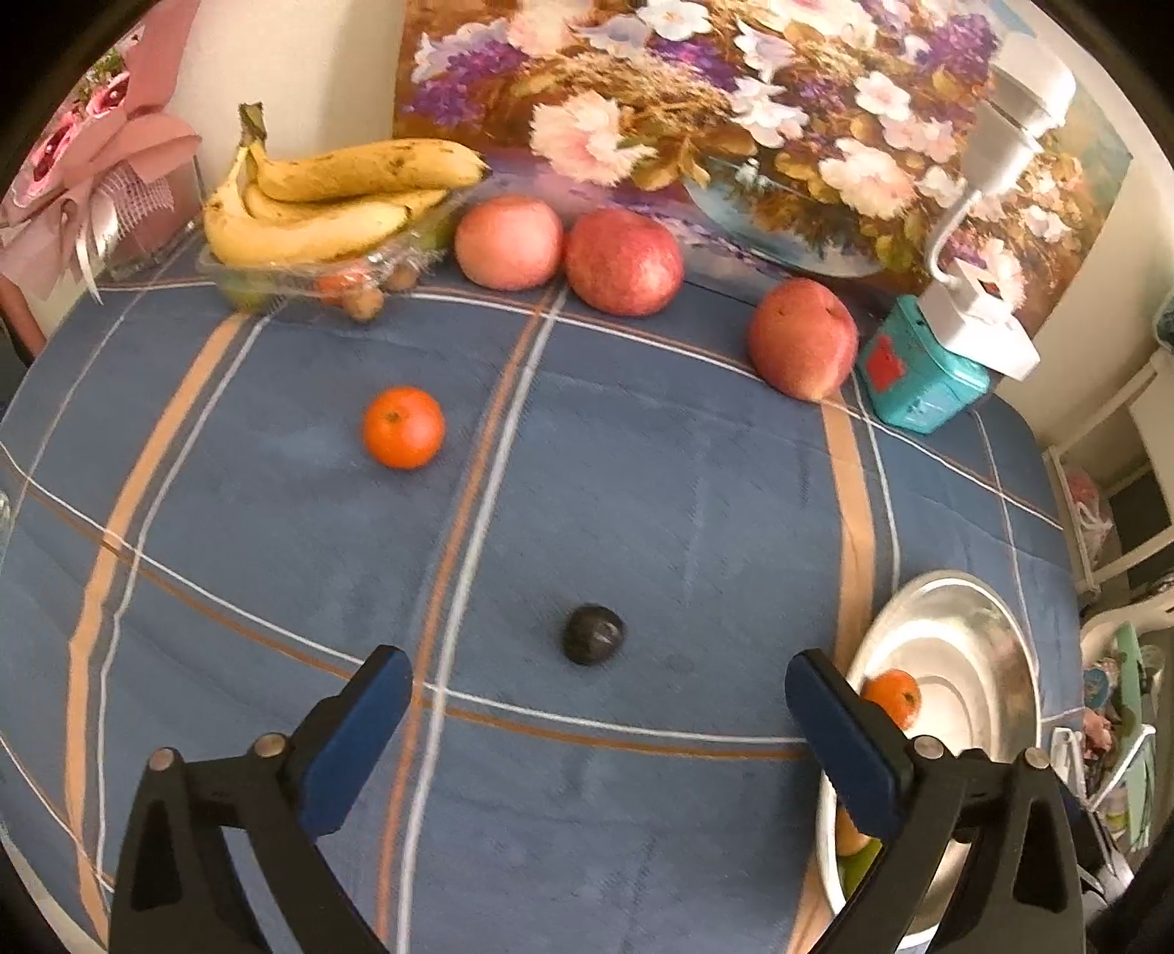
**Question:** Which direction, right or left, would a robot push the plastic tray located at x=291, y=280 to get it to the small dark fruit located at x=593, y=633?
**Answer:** right

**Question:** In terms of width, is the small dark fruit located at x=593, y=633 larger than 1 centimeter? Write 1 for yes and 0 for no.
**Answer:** 1

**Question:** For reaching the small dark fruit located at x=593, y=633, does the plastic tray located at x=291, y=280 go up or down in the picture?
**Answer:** down

